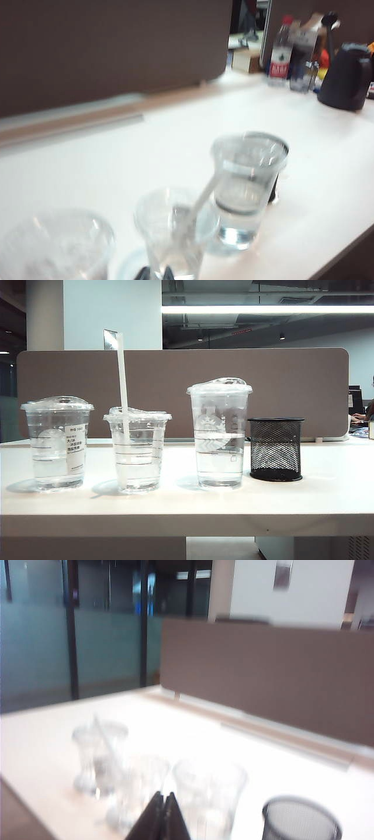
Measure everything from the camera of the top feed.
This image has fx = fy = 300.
In real life, the kettle at (346, 75) is about 192 millimeters long.
Seen from the camera, the straw at (200, 198) lies at a depth of 344 millimeters.
